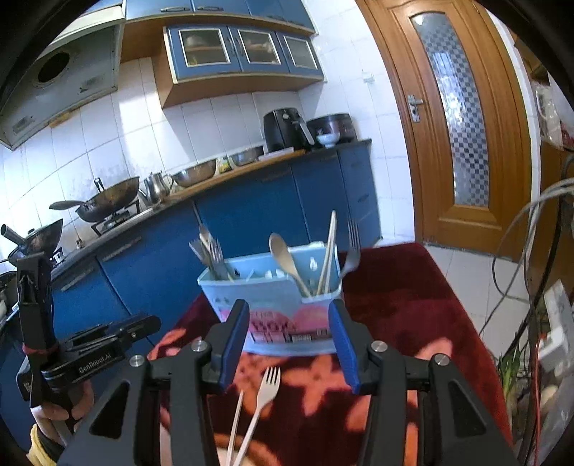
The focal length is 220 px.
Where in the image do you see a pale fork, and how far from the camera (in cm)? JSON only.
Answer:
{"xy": [260, 405], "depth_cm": 22.3}

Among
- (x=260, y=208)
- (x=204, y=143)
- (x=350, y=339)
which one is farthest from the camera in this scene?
(x=204, y=143)

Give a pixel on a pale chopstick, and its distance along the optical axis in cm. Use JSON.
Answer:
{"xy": [235, 427], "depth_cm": 20.0}

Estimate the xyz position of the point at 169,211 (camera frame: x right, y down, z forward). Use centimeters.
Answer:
(-38.6, -12.3, 64.1)

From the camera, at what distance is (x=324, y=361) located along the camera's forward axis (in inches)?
10.97

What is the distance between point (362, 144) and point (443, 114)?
0.608m

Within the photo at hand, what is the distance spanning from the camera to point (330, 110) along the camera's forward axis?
1.428m

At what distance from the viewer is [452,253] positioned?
1210 millimetres

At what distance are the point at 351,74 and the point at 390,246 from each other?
1.391m

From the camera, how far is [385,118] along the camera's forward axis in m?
1.177

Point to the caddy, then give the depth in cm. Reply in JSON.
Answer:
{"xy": [273, 305], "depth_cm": 26.4}

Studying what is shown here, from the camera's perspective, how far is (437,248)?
4.364 ft

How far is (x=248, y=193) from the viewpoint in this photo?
0.831m

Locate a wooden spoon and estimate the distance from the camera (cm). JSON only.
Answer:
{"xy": [285, 260], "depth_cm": 29.3}

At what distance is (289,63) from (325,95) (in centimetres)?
43.5

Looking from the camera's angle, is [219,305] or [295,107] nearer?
[219,305]

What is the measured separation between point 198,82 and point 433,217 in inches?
64.84

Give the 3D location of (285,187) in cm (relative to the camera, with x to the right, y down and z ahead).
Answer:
(-1.1, -27.2, 95.0)

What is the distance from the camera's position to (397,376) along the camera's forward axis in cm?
6.0

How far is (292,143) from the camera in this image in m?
1.159

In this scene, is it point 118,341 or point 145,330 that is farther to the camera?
point 145,330
